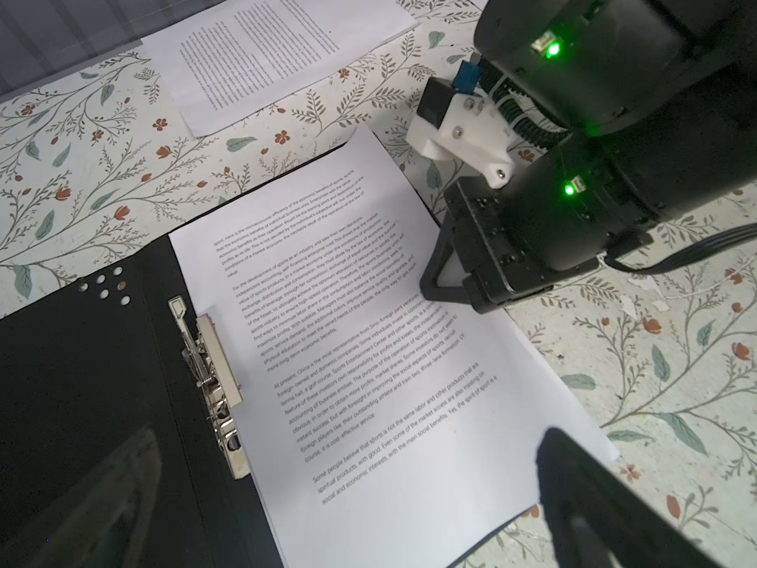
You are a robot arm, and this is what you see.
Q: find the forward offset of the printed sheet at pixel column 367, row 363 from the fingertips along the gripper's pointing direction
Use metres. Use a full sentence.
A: Depth-wise, along the approach, the printed sheet at pixel column 367, row 363 lies in front of the fingers by 0.155 metres.
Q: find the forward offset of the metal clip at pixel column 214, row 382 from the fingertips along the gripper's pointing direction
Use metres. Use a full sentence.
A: Depth-wise, along the approach, the metal clip at pixel column 214, row 382 lies in front of the fingers by 0.149 metres.
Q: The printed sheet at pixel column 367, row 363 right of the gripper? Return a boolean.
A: true
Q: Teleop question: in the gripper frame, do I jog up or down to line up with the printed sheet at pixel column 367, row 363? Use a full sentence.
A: To aim directly at the printed sheet at pixel column 367, row 363, the end effector must shift, in its own frame, down.
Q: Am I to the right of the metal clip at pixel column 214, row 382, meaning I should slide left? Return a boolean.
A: true
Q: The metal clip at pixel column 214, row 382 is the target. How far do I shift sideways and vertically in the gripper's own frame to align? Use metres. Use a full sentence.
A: Aligning the claw with the metal clip at pixel column 214, row 382 in the end effector's frame takes 0.096 metres to the left and 0.133 metres down.
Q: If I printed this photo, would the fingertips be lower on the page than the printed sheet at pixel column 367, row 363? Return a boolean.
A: True.
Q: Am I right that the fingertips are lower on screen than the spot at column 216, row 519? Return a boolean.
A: False.
